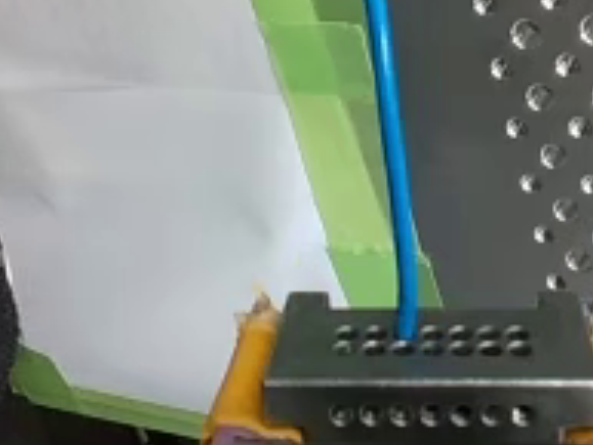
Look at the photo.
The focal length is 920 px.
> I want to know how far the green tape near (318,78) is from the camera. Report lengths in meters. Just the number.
0.301
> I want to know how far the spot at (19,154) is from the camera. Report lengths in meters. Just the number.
0.461
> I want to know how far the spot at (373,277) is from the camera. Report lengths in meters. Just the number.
0.347
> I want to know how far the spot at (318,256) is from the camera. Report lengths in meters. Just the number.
0.357
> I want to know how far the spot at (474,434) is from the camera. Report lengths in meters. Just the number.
0.109
